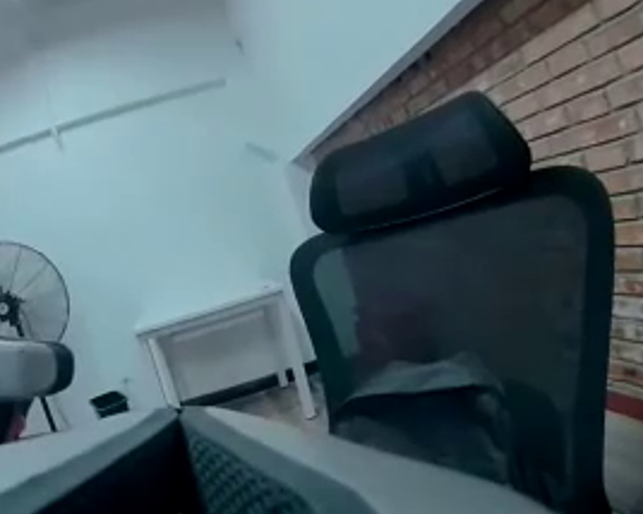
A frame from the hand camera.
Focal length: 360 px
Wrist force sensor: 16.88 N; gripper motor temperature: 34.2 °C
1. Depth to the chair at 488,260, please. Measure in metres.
0.56
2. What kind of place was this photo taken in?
It is an indoor room with pale walls and a section of exposed brick.
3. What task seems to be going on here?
No clear task is visible.
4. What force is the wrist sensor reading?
The wrist force sensor reads 16.88 N.
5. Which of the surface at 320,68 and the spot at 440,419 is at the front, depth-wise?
spot at 440,419
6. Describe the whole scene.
The view is tilted and shows a black mesh office chair with a headrest in front of a brick wall. A plain white table stands against the pale wall further back, with a small dark bin and a large round fan to its left. Pale grey parts with a dark textured section fill the bottom edge of the view.
